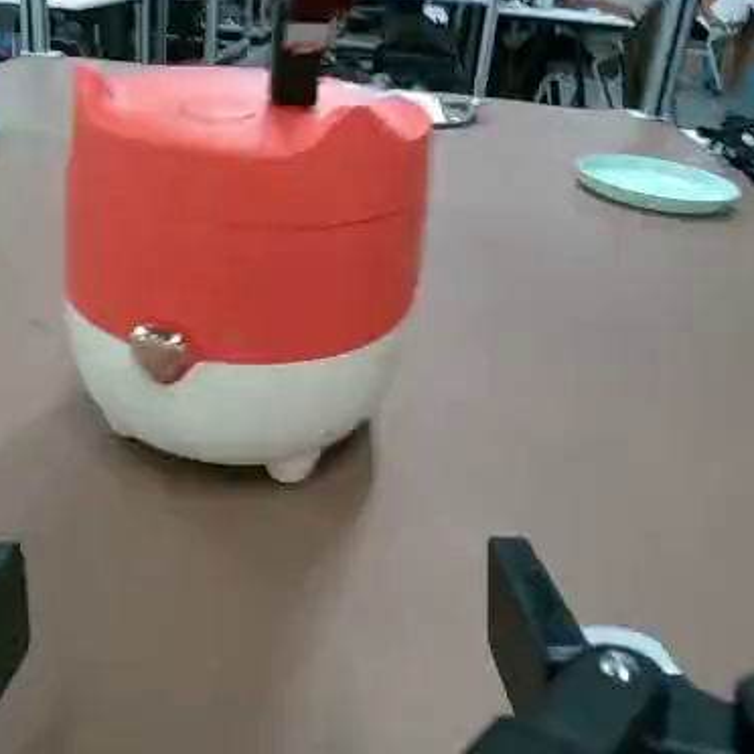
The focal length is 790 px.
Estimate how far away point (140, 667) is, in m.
0.29
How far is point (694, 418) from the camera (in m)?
0.48
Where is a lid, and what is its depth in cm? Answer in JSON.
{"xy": [189, 144], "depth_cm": 30.0}
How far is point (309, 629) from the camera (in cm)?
31.3
